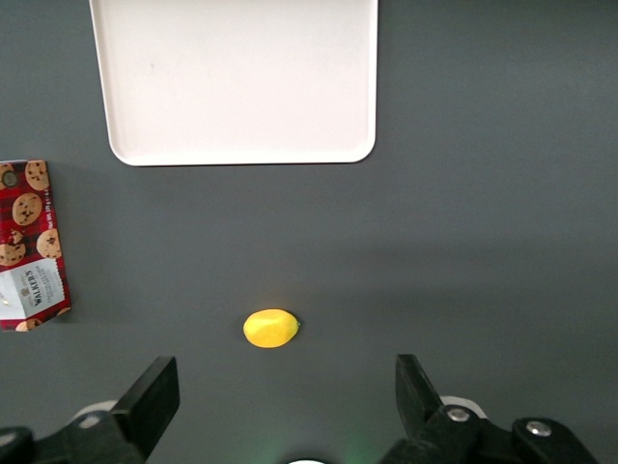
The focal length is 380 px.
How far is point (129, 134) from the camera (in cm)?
54.0
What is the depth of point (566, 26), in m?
0.485
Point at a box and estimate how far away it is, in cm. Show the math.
Location: (30, 247)
Edges: (35, 160), (35, 327)
Span in the image = 327 − 160 = 167 px
Real span ≈ 24.1 cm
Depth = focal length × real span / span in the image = 380 × 24.1 / 167 = 54.8 cm
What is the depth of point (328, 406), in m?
0.634
